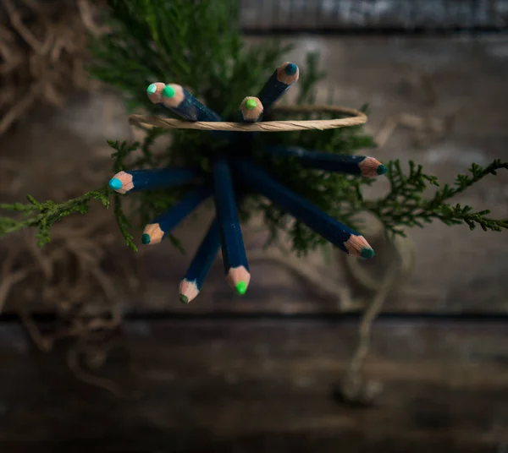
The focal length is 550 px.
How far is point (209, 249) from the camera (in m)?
0.202
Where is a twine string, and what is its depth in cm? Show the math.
Pixel: (261, 125)
Opposite edges: (130, 123), (366, 118)
Size in pixels = sqrt((366 - 130)^2 + (123 - 118)^2) = 236 px
Actual size ≈ 7.9 cm
Distance from the camera = focal length * actual size / size in pixels = 550 * 7.9 / 236 = 18.4 cm
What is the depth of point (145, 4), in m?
0.210
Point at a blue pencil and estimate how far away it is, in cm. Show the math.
Pixel: (303, 211)
Opposite edges: (235, 164), (372, 255)
Size in pixels = sqrt((372 - 235)^2 + (255 - 164)^2) = 164 px
Actual size ≈ 5.8 cm
Distance from the camera = focal length * actual size / size in pixels = 550 * 5.8 / 164 = 19.5 cm
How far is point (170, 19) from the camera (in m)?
0.215
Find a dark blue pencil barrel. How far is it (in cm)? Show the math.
Pixel: (331, 161)
Opposite edges: (262, 150), (385, 171)
Size in pixels = sqrt((385 - 262)^2 + (171 - 150)^2) = 125 px
Actual size ≈ 4.5 cm
Distance from the camera = focal length * actual size / size in pixels = 550 * 4.5 / 125 = 19.8 cm
